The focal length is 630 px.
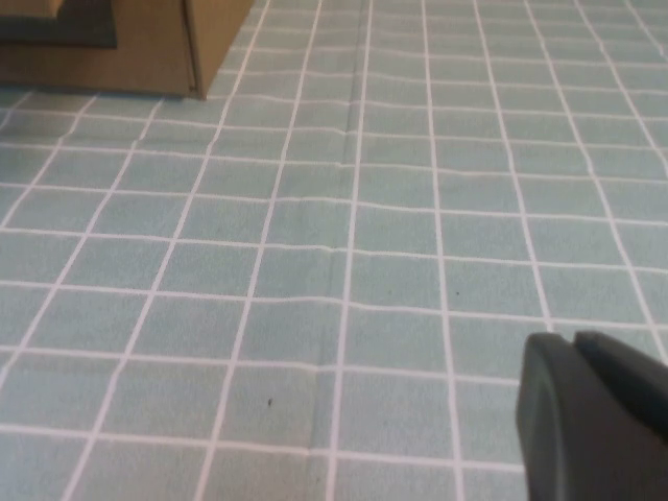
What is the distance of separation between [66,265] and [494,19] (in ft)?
1.408

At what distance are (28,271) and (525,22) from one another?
45.9cm

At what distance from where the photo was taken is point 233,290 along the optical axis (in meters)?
0.312

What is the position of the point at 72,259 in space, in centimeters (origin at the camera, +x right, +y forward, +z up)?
(-13.1, 32.8, -0.1)

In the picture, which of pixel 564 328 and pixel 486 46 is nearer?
pixel 564 328

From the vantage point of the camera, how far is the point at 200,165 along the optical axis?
1.287 feet

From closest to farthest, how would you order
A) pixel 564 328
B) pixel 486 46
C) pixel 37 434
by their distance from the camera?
pixel 37 434 < pixel 564 328 < pixel 486 46

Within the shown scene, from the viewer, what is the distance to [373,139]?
1.364ft

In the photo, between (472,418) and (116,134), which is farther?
(116,134)

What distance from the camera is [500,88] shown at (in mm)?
470

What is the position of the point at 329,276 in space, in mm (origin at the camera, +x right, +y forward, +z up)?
(2, 320, -9)

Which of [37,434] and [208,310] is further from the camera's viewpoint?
[208,310]

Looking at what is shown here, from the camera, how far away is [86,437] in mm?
250

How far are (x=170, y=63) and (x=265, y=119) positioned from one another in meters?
0.074

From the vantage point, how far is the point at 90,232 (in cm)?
34.3

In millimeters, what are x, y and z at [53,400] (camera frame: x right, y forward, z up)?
(-113, 263, -59)

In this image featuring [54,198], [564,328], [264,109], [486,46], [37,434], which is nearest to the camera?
[37,434]

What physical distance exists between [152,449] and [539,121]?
0.330 meters

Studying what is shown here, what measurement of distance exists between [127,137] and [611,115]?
330mm

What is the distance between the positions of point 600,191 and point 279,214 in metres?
0.191

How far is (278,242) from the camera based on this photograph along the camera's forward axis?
0.339 m

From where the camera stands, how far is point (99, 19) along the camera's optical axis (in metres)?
0.417

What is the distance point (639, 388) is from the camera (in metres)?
0.090
